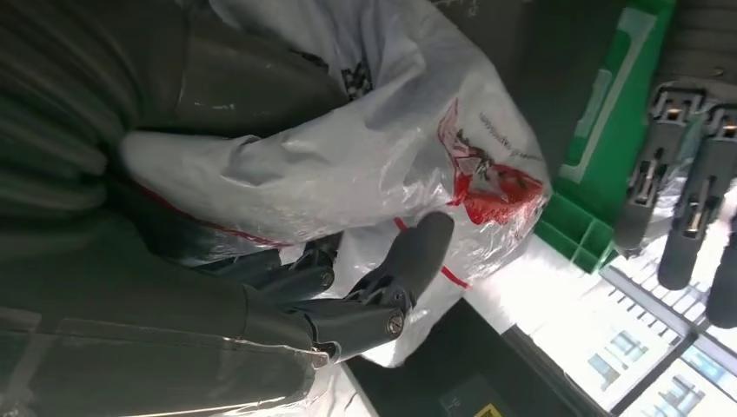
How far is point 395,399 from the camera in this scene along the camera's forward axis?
0.304 meters

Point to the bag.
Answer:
[347,156]

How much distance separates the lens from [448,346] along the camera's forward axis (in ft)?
1.084

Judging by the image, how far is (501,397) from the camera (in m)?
0.300

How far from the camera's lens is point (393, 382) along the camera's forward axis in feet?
1.025

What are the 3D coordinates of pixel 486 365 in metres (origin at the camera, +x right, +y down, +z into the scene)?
(0.102, 0.130, 0.318)

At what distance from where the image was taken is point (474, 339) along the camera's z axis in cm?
33.5

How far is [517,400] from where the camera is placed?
0.976 ft

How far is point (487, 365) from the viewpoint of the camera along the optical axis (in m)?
0.318

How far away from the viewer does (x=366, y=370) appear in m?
0.320
